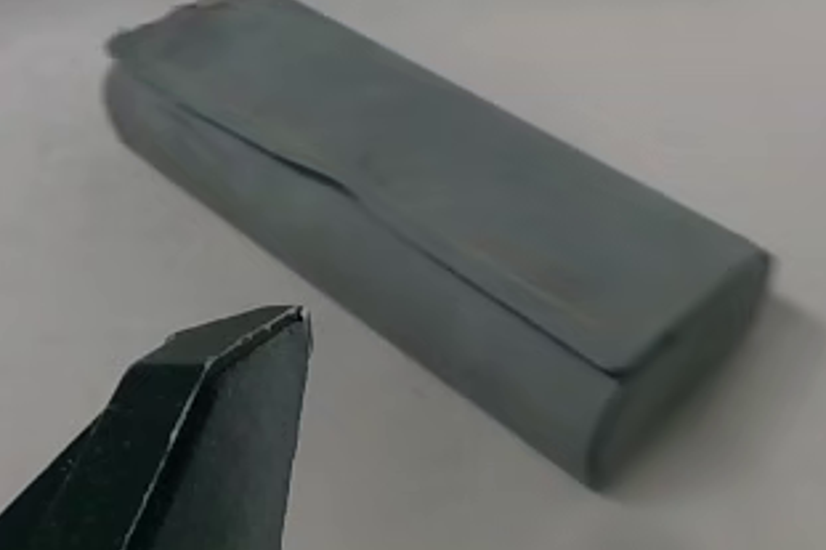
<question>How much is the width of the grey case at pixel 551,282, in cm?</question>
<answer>roughly 5 cm</answer>
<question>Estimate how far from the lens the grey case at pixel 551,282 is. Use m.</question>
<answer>roughly 0.18 m</answer>
